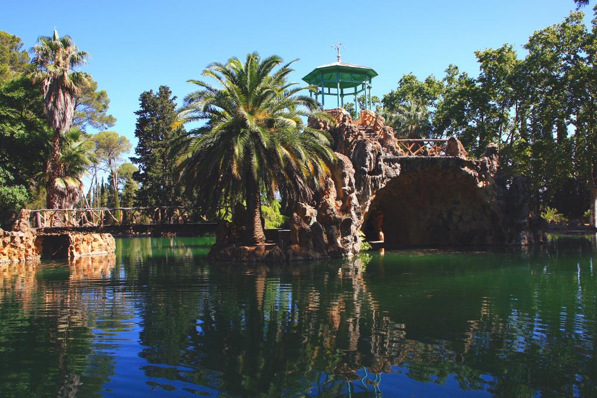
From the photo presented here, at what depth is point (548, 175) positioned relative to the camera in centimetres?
3966

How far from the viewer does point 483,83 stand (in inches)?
1807

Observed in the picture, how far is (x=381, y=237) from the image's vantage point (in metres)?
36.7

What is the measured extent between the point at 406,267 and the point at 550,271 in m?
4.86

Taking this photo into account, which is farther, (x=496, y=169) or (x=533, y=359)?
(x=496, y=169)

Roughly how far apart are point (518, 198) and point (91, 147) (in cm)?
2741

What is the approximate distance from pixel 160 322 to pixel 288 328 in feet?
8.84

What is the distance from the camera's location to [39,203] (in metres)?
56.7

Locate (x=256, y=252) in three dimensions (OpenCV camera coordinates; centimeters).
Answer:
(-183, 233, 2311)

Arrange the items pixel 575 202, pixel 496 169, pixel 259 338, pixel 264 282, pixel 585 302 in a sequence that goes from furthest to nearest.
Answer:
pixel 575 202 > pixel 496 169 > pixel 264 282 > pixel 585 302 > pixel 259 338

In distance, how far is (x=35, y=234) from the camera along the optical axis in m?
27.0

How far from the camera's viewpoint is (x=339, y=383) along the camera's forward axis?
23.6 ft

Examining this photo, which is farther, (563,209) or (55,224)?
(563,209)

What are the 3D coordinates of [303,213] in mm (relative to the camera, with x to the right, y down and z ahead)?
(225, 662, 24219)

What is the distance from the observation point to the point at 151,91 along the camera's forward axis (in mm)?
54312

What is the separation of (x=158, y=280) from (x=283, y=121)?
944cm

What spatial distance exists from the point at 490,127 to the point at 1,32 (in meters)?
47.8

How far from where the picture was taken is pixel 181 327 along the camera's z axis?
10.4 metres

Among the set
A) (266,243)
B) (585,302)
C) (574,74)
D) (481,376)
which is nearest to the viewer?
(481,376)

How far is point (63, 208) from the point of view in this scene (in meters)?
34.6

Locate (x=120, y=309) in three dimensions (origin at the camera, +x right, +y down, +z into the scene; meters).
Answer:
(-4.14, 2.57, 12.38)

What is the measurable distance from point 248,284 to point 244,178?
7.62 meters
